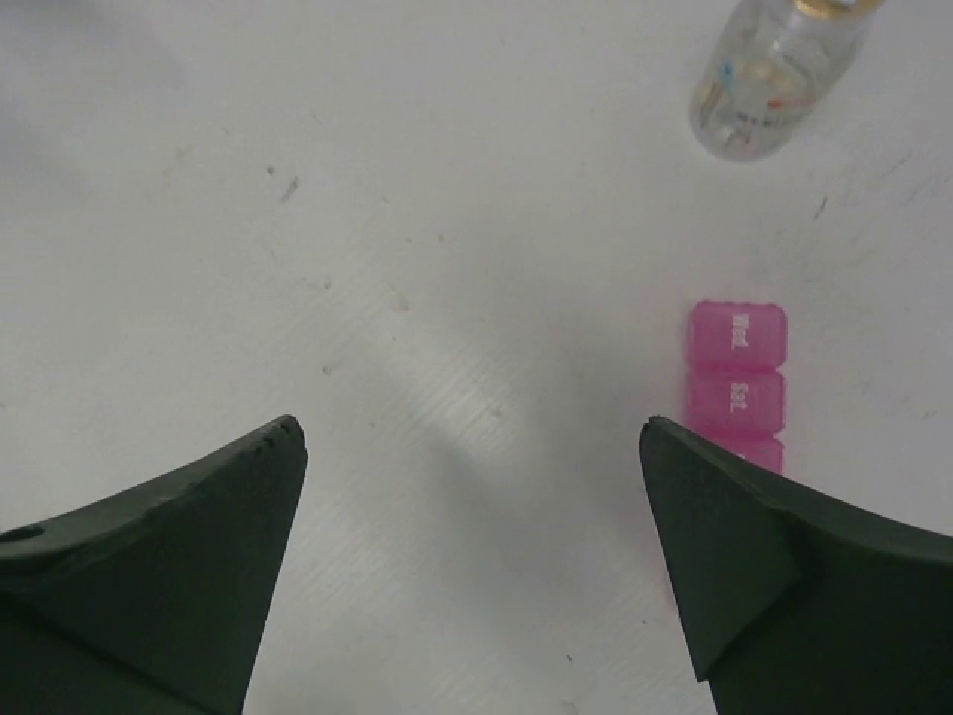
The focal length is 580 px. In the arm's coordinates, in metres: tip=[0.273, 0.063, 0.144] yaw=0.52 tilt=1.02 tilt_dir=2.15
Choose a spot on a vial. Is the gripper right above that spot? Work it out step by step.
Vial: at (785, 51)
Where the gripper would land: (503, 433)
Offset right in the picture ≈ 0.110 m
Offset up in the picture ≈ 0.139 m
Picture right, in the arm's axes = (cos(yaw), sin(yaw)) = (cos(0.52), sin(0.52)) = (0.868, 0.497)
Picture up, in the arm's axes = (-sin(yaw), cos(yaw)) = (-0.497, 0.868)
Move = offset right × picture right + offset up × picture up = 0.110 × (0.868, 0.497) + 0.139 × (-0.497, 0.868) = (0.026, 0.175) m
Goal = tip + move = (0.273, 0.063) + (0.026, 0.175) = (0.299, 0.238) m
Distance to move = √(0.026² + 0.175²) = 0.177 m
Lined up (within 0.02 m)? 0.177 ≥ 0.02, so no
